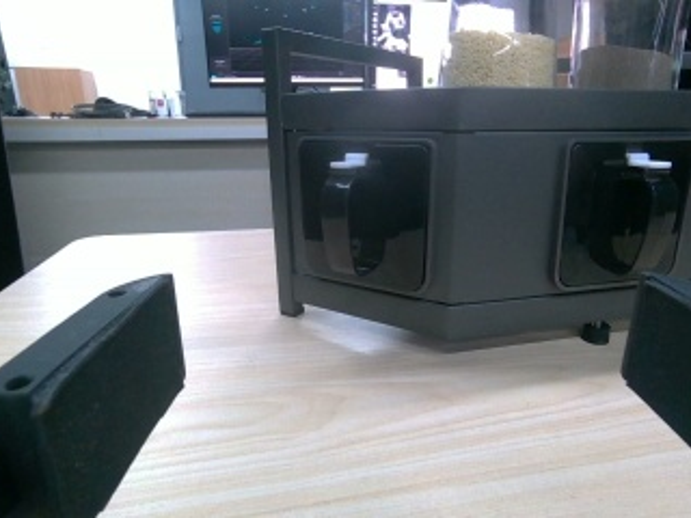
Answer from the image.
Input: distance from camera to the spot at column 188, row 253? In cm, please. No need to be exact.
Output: 51cm
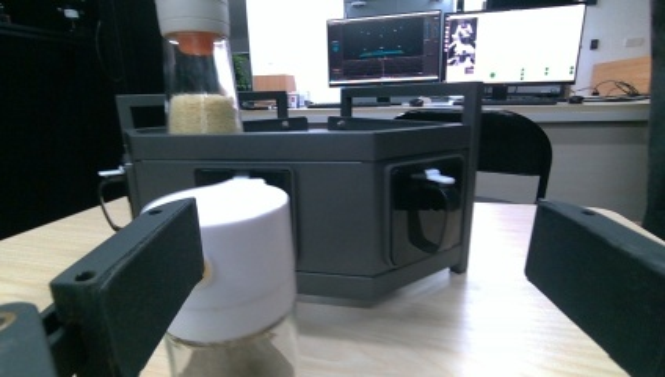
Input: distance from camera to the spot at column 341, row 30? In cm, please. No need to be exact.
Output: 192cm
